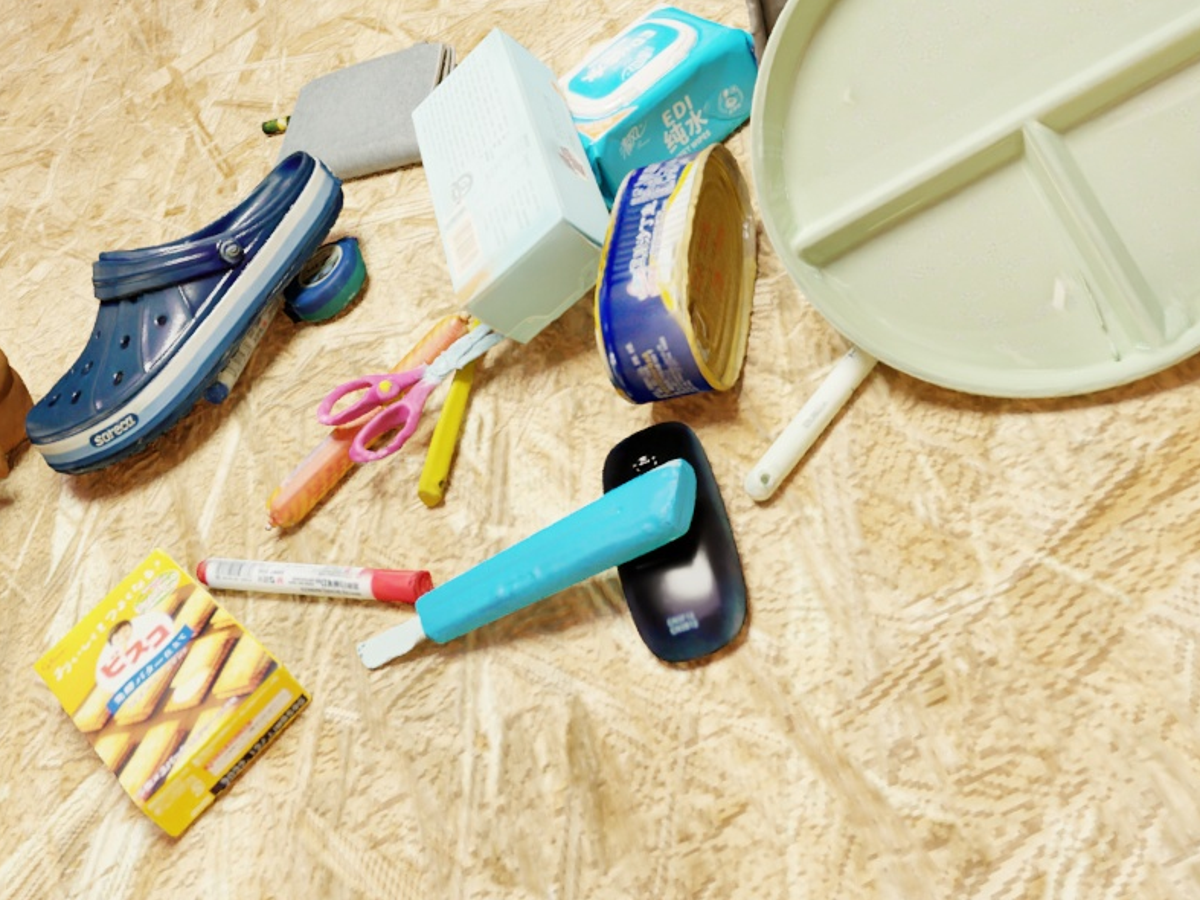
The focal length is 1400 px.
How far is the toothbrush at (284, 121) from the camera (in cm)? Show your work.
Opposite edges: (265, 135), (449, 52)
Physical span parallel to the image plane ≈ 15.1 cm
Span in the image = √((449 − 265)² + (135 − 52)²) = 202 px
Distance from the camera = focal length × physical span / span in the image = 1400 × 15.1 / 202 = 104.7 cm
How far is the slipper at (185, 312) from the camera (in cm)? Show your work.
Opposite edges: (28, 439), (336, 177)
Physical span parallel to the image plane ≈ 24.6 cm
Span in the image = √((336 − 28)² + (439 − 177)²) = 404 px
Distance from the camera = focal length × physical span / span in the image = 1400 × 24.6 / 404 = 85.2 cm
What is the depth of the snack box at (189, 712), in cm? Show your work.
Opposite edges: (82, 617), (236, 779)
Physical span parallel to the image plane ≈ 10.8 cm
Span in the image = √((236 − 82)² + (779 − 617)²) = 224 px
Distance from the camera = focal length × physical span / span in the image = 1400 × 10.8 / 224 = 67.5 cm
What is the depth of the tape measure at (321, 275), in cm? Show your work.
Opposite edges: (359, 242), (292, 320)
Physical span parallel to the image plane ≈ 6.4 cm
Span in the image = √((359 − 292)² + (320 − 242)²) = 103 px
Distance from the camera = focal length × physical span / span in the image = 1400 × 6.4 / 103 = 87.0 cm
